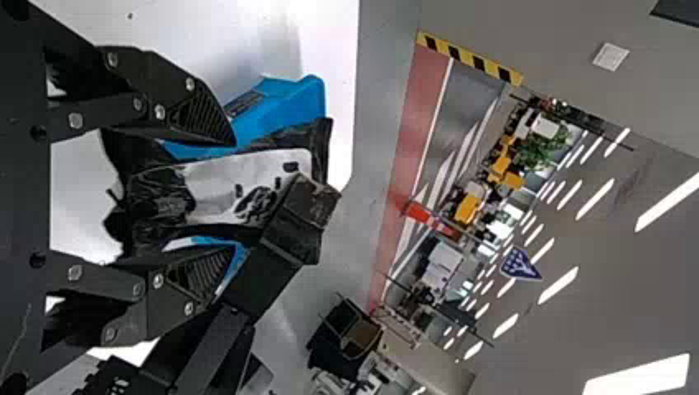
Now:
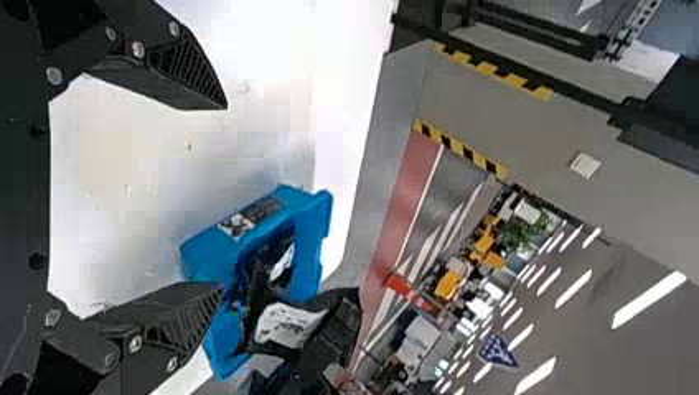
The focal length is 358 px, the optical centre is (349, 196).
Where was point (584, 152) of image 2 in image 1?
[609, 41]
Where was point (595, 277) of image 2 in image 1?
[618, 184]
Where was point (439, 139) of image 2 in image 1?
[446, 51]
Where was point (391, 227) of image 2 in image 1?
[404, 154]
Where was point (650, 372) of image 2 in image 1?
[674, 269]
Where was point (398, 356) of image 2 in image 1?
[423, 281]
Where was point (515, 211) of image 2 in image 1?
[531, 128]
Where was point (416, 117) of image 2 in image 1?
[419, 30]
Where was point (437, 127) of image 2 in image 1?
[443, 38]
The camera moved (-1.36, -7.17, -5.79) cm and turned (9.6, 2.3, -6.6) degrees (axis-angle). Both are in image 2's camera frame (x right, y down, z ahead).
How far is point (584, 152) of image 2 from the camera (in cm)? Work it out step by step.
In image 1: (609, 41)
Lens distortion: small
Corrected for the turn = (609, 41) rotated by (-9.6, -2.3, 6.6) degrees = (587, 138)
Disparity in y = 138 - 152 = -14 px
Pixels from centre = 138 - 196 = -58 px
Depth = (focal length * move down - pixels from centre * move ahead) / disparity = (358 * (-7.17) - (-58) * (-5.79)) / (-14) = (-2566.86 - 335.82) / (-14) = -2902.68 / (-14) = 207.3 cm
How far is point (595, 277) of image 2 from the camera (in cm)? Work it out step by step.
In image 1: (618, 184)
Lens distortion: small
Corrected for the turn = (618, 184) rotated by (-9.6, -2.3, 6.6) degrees = (596, 274)
Disparity in y = 274 - 277 = -3 px, too small to triangulate
Depth by eye ≈ 558.7 cm
